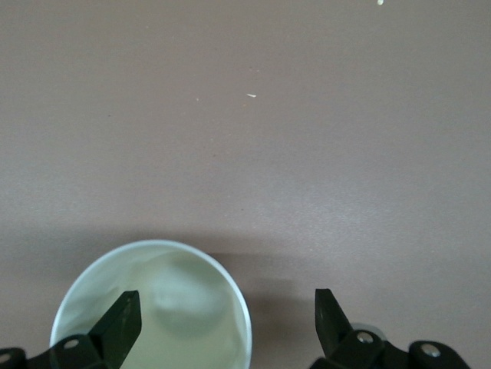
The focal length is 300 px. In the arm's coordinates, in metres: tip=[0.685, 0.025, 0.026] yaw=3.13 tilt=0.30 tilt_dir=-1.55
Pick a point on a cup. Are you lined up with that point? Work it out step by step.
Cup: pixel (195, 313)
Where the gripper would land: (229, 290)
Offset right in the image ~ -0.023 m
Offset up in the image ~ -0.016 m
Image right, in the arm's axes = (cos(yaw), sin(yaw)) = (cos(3.13), sin(3.13)) = (-1.000, 0.012)
Image up, in the arm's axes = (-sin(yaw), cos(yaw)) = (-0.012, -1.000)
Move = offset right * image right + offset up * image up = -0.023 * (-1.000, 0.012) + (-0.016) * (-0.012, -1.000) = (0.023, 0.016) m
Goal = tip + move = (0.685, 0.025) + (0.023, 0.016) = (0.708, 0.041) m
Length of the move = sqrt(0.023**2 + 0.016**2) = 0.028 m
Lined up (within 0.02 m)? 0.028 >= 0.02, so no
